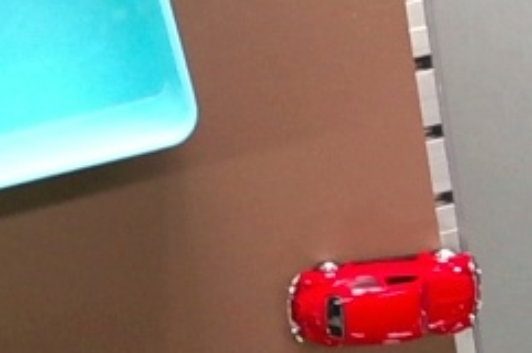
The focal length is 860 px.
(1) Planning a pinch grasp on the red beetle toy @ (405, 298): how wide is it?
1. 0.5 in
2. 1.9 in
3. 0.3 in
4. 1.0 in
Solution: 2
